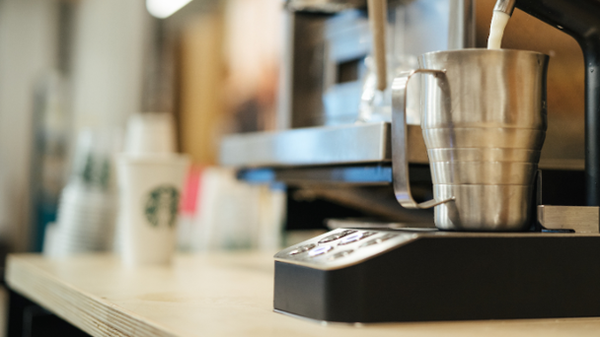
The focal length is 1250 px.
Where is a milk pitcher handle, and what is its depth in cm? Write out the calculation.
Position in the image: (403, 139)
Edges: (406, 207), (407, 71)
Apparent size = sqrt((407 - 406)^2 + (207 - 71)^2) = 136 px
True size: about 10.3 cm
Depth = focal length * true size / apparent size = 1250 * 10.3 / 136 = 94.7 cm
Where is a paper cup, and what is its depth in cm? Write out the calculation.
Position in the image: (149, 206)
Edges: (144, 264), (154, 154)
Apparent size = sqrt((154 - 144)^2 + (264 - 154)^2) = 110 px
True size: about 12.5 cm
Depth = focal length * true size / apparent size = 1250 * 12.5 / 110 = 142.0 cm
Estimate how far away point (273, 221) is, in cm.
175.7
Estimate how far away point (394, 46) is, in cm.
132.7
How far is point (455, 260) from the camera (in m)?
0.91
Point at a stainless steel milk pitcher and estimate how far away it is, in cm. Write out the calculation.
Position in the image: (475, 136)
Edges: (469, 229), (483, 49)
Apparent size = sqrt((483 - 469)^2 + (229 - 49)^2) = 181 px
True size: about 13.5 cm
Depth = focal length * true size / apparent size = 1250 * 13.5 / 181 = 93.2 cm
